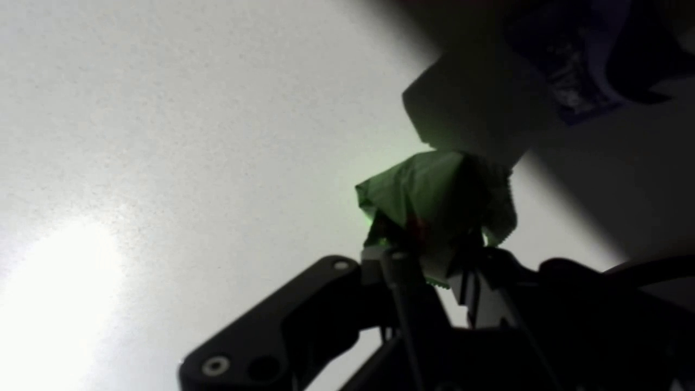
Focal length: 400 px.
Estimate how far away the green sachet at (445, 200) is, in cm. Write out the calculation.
Actual size ≈ 4.0 cm
Edges: (403, 233), (494, 164)
Size in pixels = √((494 - 403)² + (233 - 164)²) = 114 px
Depth = focal length · actual size / size in pixels = 400 · 4.0 / 114 = 14.0 cm
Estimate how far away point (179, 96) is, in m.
0.15
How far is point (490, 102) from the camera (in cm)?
16.9
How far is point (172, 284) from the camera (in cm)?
22.9
